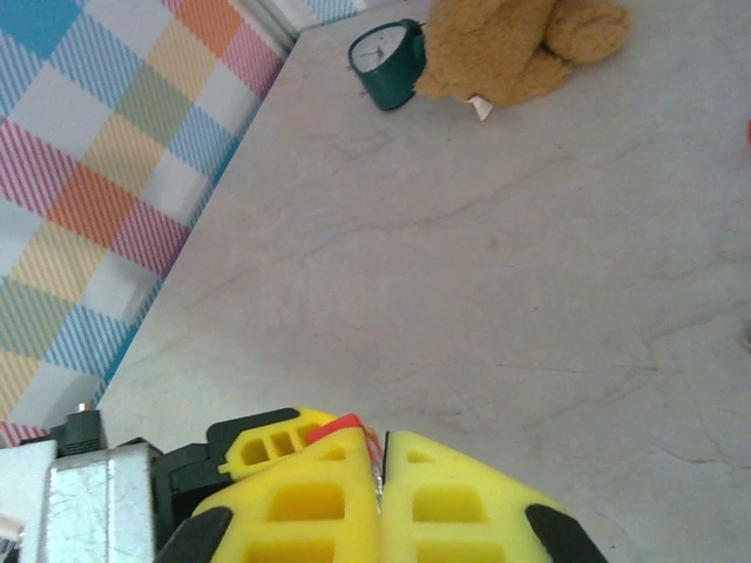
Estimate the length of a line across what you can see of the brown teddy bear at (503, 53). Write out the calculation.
True size ≈ 15.5 cm
Endpoints: (426, 53), (613, 53)
Apparent size = 613 - 426 = 187 px
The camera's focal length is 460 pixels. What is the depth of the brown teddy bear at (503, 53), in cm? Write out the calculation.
Distance from the camera = focal length × true size / apparent size = 460 × 15.5 / 187 = 38.1 cm
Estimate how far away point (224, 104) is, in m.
0.759
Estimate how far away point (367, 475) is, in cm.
7.1
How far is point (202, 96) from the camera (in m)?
0.730
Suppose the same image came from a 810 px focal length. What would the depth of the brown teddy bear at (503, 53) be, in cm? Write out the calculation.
Distance from the camera = focal length × true size / apparent size = 810 × 15.5 / 187 = 67.1 cm
